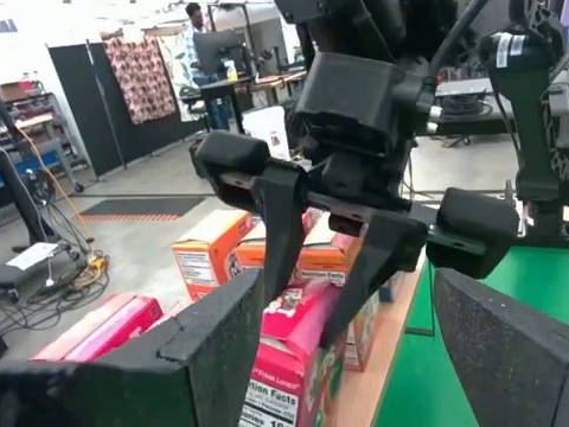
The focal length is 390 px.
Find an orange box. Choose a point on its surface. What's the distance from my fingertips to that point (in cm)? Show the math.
Where the fingertips would meet: pixel (350, 284), depth ≈ 11.0 cm
Orange box: pixel (205, 247), depth ≈ 33.0 cm
Ahead = object depth - fingertip depth = 33.0 - 11.0 = 22.0 cm
Right of the fingertips ≈ -10.4 cm
Down from the fingertips ≈ 0.7 cm
Total distance = sqrt(ahead^2 + right^2 + down^2) = sqrt(22.0^2 + (-10.4)^2 + 0.7^2) = 24.3 cm
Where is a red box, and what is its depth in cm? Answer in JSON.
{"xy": [294, 384], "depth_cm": 17.7}
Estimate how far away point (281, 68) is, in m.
5.356
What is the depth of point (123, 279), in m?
2.644
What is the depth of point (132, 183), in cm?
484.2
